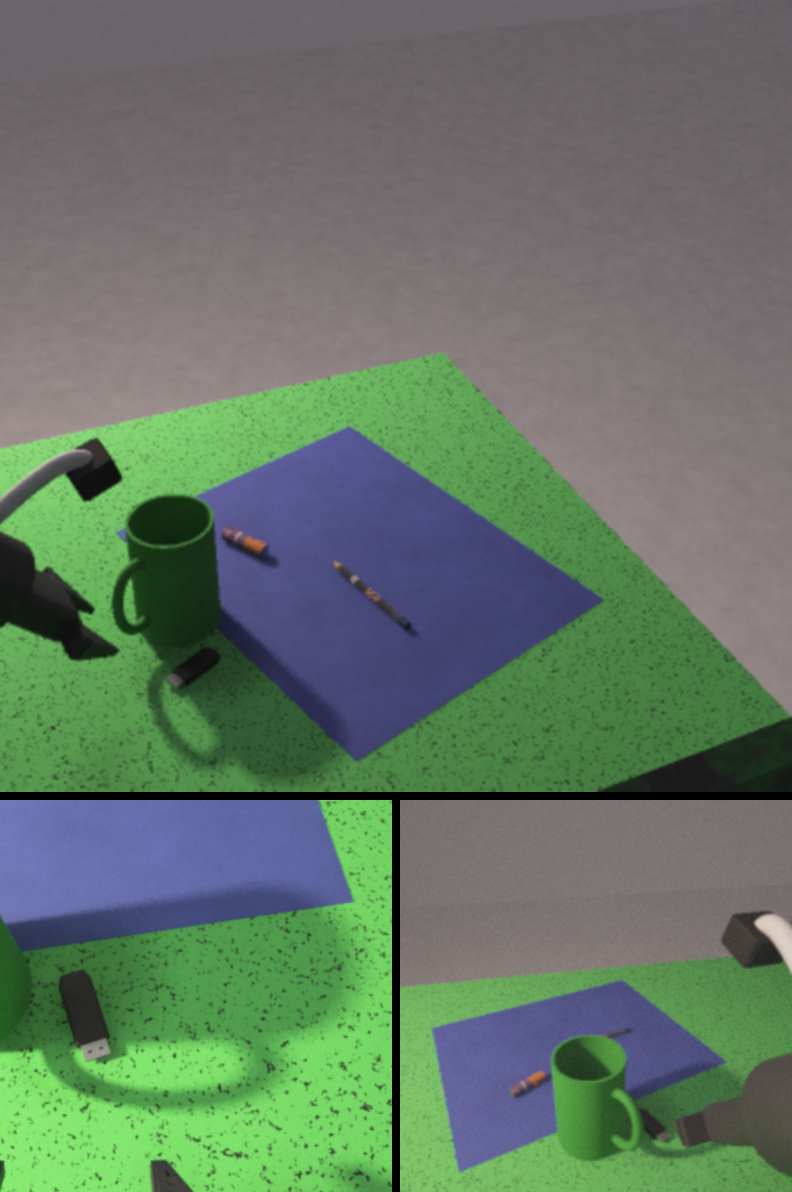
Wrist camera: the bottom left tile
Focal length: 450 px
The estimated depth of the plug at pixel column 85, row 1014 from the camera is 239 millimeters.
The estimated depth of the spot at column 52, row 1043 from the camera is 241 millimeters.
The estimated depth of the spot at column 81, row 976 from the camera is 246 millimeters.
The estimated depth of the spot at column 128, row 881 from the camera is 277 millimeters.
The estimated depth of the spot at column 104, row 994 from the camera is 254 millimeters.
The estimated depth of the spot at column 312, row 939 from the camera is 281 millimeters.
